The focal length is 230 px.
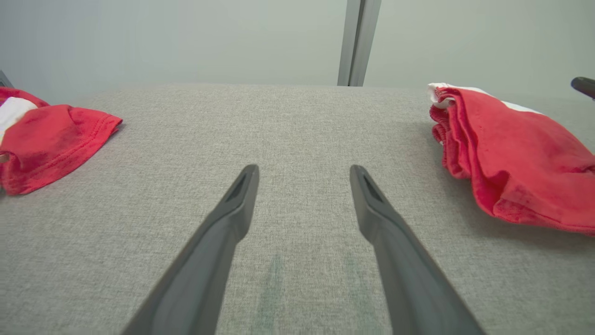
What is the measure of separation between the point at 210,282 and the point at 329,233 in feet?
0.367

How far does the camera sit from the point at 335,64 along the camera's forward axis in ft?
2.033

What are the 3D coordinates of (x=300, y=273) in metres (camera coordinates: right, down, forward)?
(0.002, 0.071, 0.142)

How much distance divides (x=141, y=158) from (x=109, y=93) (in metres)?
0.218

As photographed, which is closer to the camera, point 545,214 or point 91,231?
point 545,214

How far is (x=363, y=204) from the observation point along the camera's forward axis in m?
0.084

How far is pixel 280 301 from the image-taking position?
13.1cm

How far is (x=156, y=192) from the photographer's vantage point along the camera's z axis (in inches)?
7.30

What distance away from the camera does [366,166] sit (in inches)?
8.21

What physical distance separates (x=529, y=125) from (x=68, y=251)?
349 millimetres

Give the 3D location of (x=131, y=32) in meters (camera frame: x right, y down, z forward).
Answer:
(-0.419, -0.323, 0.550)

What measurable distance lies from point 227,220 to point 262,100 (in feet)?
0.855

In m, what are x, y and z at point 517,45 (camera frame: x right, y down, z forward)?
(0.600, -0.315, 0.591)

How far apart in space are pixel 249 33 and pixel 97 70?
0.444m

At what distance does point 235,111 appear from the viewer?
284 millimetres

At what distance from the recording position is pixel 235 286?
0.136m

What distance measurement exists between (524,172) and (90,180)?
338mm

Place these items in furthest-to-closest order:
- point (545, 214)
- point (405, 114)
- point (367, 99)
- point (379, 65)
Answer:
point (379, 65) → point (367, 99) → point (405, 114) → point (545, 214)

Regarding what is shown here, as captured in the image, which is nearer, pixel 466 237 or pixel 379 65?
pixel 466 237

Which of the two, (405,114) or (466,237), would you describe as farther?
(405,114)

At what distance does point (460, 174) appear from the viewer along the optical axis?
0.167 m

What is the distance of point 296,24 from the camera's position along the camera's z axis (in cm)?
55.4

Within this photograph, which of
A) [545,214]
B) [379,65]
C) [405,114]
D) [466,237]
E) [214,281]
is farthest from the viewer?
[379,65]
